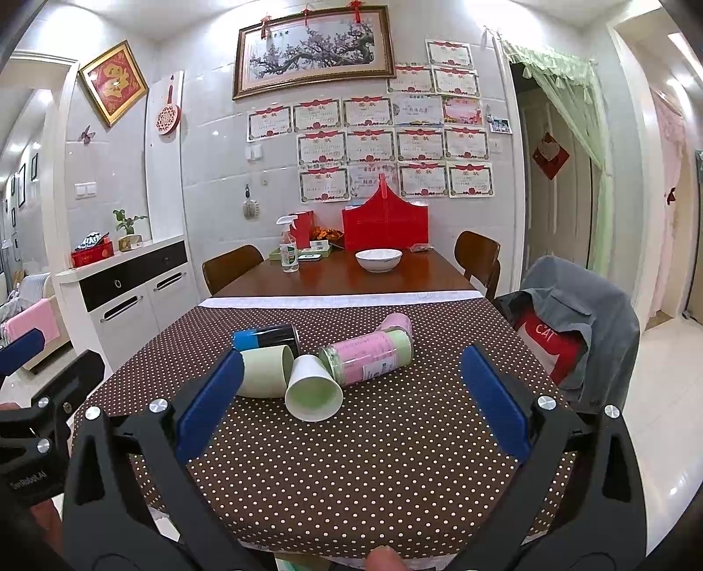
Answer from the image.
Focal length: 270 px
What is the distance between the cups located at (313, 387) and pixel (499, 180), measured point to point? Report lengths in metres. Best guess: 1.52 metres.
What is the distance between pixel (434, 63) and pixel (352, 192), measured point to point? Report lengths in metres. Best guess: 0.94 metres.
What is the distance between pixel (296, 160) and pixel (305, 323), measured point to point? Report lengths in metres. Best guess: 1.11 metres.
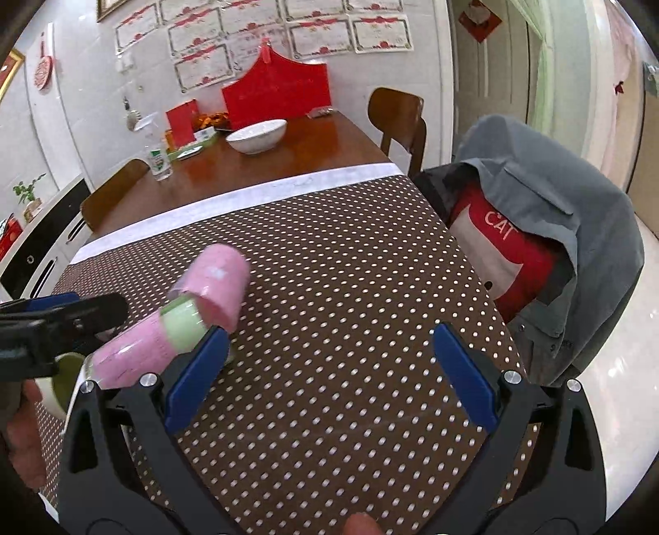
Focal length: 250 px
What is the distance between the upside-down pink cup located at (218, 283) and pixel (486, 381), measured point to point? Report lengths in metres. Best guess: 0.20 metres.
What is the distance between pixel (338, 181) and pixel (272, 275), measured point to point? Report lengths in metres. Best guess: 0.21 metres.
What is the distance between pixel (351, 287) and pixel (374, 280), measured point to point? Report lengths in metres. Best guess: 0.02 metres.
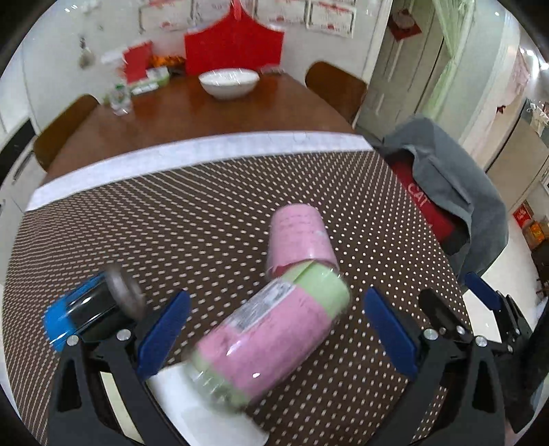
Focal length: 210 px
What is the distance between pixel (343, 81) and pixel (251, 219), measured point to point? Report lengths in metres. Best guess: 0.73 metres.
What is the distance between pixel (303, 342) and pixel (281, 314), measured point to point? Report lengths in metres. Best guess: 0.03 metres.
What is the distance between pixel (226, 256) and pixel (268, 138), measured point to point? Report lengths in metres. Best guess: 0.25 metres.
